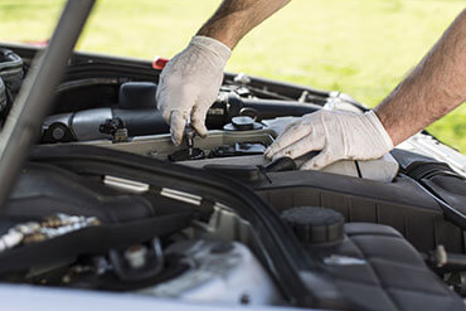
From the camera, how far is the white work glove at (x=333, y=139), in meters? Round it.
Approximately 1.36 m.

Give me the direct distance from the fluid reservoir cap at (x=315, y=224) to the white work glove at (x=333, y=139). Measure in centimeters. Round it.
Roughly 30 cm in a straight line.

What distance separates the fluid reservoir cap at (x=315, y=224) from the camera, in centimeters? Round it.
Looks like 108 cm.

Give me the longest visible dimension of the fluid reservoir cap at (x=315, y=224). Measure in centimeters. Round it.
Roughly 7 cm.

